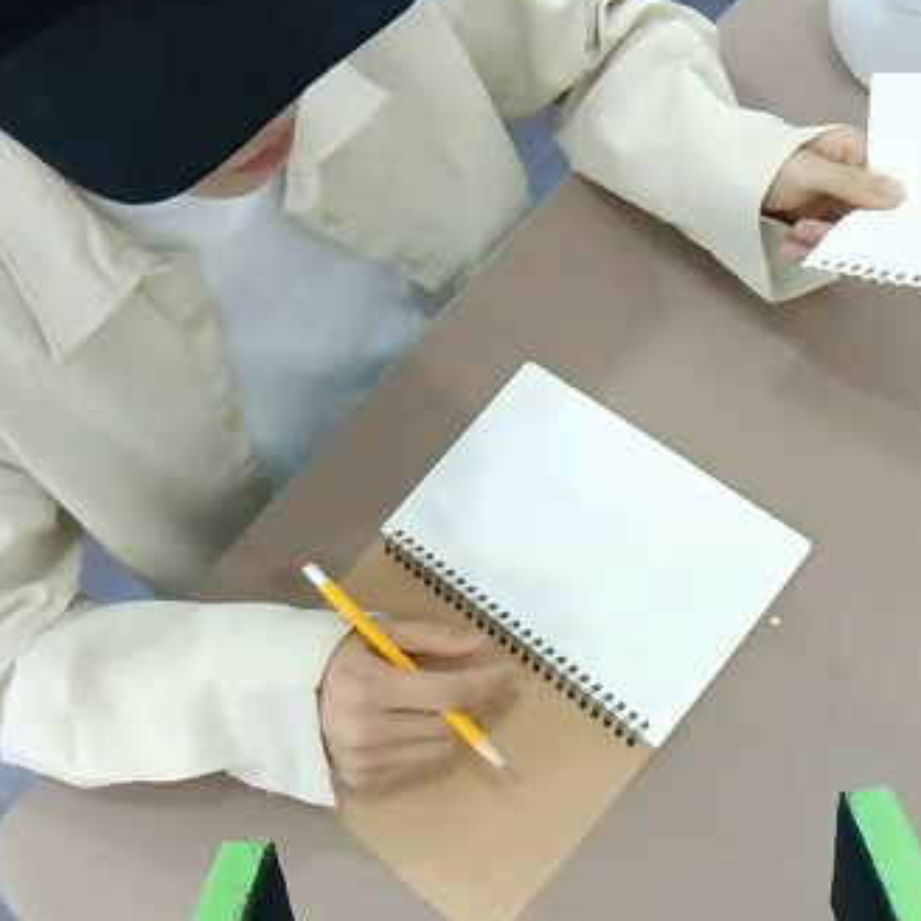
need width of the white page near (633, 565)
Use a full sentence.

The estimated width of the white page near (633, 565) is 12.9 centimetres.

